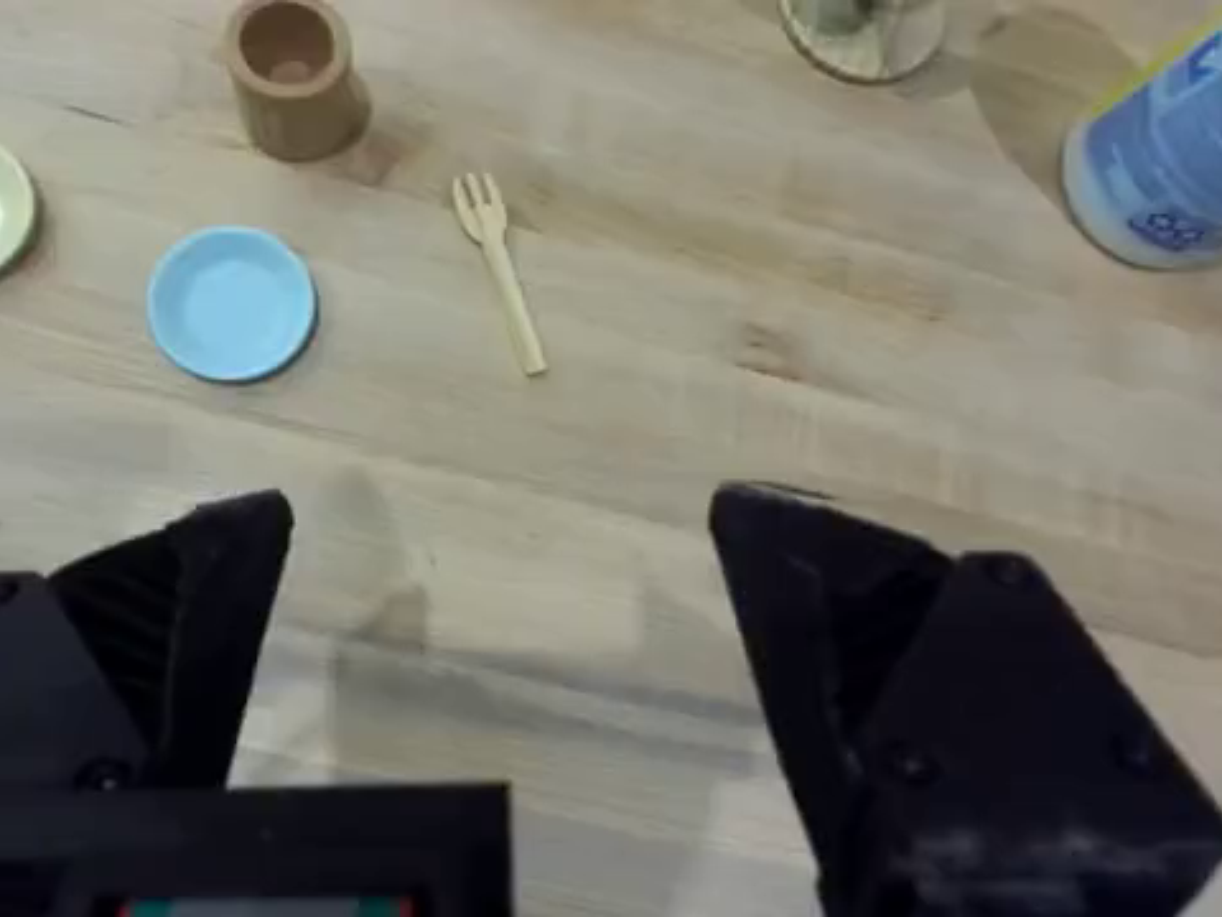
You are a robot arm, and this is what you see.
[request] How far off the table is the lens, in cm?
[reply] The camera is at 44.9 cm.
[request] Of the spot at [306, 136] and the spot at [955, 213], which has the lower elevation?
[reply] It's the spot at [955, 213].
